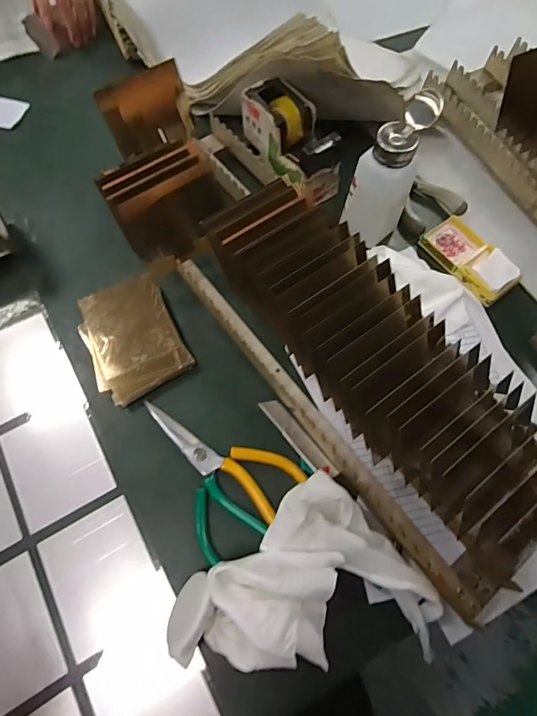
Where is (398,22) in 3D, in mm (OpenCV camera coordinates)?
(234, -604, 723)

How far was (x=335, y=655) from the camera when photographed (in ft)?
1.561

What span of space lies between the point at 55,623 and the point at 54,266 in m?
0.357

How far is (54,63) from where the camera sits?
59.8 centimetres

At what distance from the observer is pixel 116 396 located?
0.390 metres

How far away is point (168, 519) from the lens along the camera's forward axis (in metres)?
0.356

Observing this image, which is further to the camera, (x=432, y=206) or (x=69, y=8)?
(x=69, y=8)

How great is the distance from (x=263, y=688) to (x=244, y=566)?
9.5 centimetres

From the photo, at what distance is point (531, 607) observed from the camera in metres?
0.935

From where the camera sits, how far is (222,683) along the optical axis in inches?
12.21

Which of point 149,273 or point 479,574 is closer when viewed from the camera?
point 479,574

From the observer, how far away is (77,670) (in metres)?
0.315

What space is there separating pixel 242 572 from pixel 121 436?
17.0 centimetres

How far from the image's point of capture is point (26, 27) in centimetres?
61.2

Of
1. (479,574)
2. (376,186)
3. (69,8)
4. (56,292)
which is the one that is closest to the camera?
(479,574)

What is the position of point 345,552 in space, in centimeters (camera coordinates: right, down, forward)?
(6.3, 15.9, 32.8)

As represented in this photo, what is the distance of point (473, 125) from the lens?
49.7cm

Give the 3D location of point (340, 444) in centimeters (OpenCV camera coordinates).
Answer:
(6.6, 8.0, 36.8)

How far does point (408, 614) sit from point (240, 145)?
0.520m

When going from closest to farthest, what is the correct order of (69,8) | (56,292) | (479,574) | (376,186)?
(479,574) → (376,186) → (56,292) → (69,8)

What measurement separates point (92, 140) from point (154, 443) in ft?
1.362

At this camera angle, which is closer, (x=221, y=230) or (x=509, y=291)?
(x=221, y=230)

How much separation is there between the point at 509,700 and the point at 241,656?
3.167 feet
